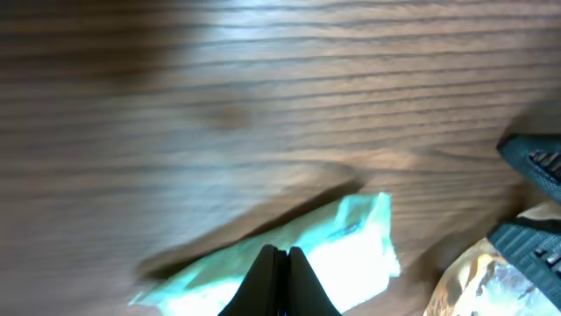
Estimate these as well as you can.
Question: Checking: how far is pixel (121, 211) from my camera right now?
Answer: 11.7 centimeters

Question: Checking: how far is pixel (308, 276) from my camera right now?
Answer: 7.1 centimeters

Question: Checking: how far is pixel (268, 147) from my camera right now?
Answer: 12.5 centimeters

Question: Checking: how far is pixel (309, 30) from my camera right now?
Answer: 10.6 centimeters

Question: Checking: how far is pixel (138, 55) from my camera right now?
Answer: 9.3 centimeters

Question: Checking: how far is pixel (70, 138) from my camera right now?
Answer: 9.8 centimeters

